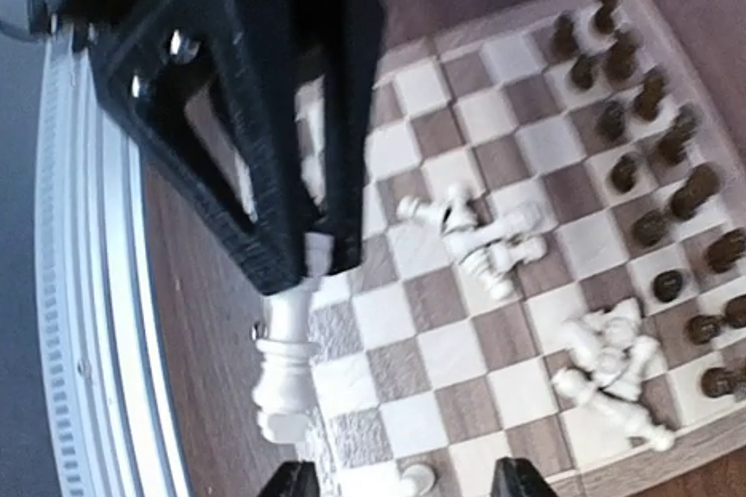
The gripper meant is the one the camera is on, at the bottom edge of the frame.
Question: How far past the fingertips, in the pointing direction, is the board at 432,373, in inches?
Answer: Projected onto the approach axis, the distance from the fingertips to the board at 432,373 comes to 5.9 in.

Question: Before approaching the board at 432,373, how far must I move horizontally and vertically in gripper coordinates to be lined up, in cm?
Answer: The sideways and vertical offset from the gripper's axis to the board at 432,373 is 1.6 cm right and 10.5 cm down.

